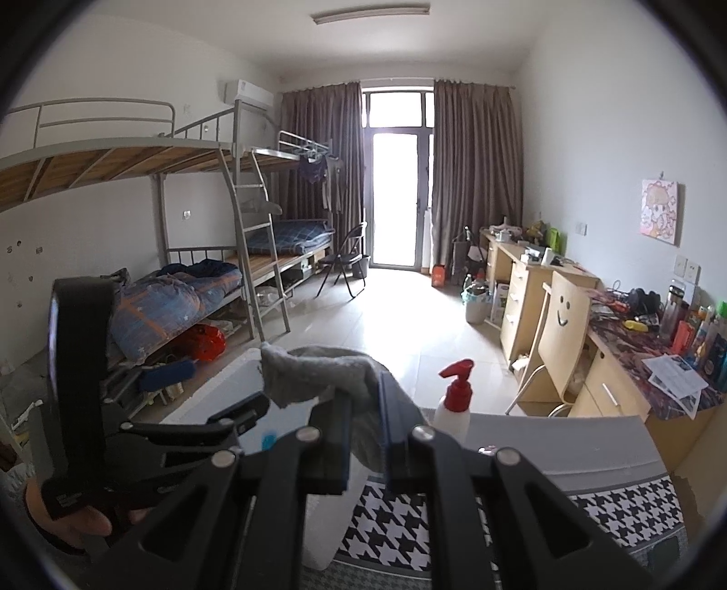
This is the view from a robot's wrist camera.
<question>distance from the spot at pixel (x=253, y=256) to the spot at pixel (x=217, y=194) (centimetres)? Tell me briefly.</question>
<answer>distance from the spot at pixel (x=253, y=256) to the spot at pixel (x=217, y=194) is roughly 89.8 centimetres</answer>
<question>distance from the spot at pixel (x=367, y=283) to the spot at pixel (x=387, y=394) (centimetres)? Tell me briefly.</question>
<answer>distance from the spot at pixel (x=367, y=283) to the spot at pixel (x=387, y=394) is roughly 329.2 centimetres</answer>
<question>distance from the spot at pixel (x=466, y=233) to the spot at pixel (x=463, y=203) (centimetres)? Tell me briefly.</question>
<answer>distance from the spot at pixel (x=466, y=233) to the spot at pixel (x=463, y=203) is roughly 52.9 centimetres</answer>
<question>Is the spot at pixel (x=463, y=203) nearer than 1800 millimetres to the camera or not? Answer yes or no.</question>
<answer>no</answer>
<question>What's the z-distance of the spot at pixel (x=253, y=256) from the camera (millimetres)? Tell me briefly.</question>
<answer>The distance from the camera to the spot at pixel (x=253, y=256) is 2735 millimetres.</answer>
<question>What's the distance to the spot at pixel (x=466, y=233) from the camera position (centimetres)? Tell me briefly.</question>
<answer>The spot at pixel (x=466, y=233) lies at roughly 297.6 centimetres from the camera.</answer>
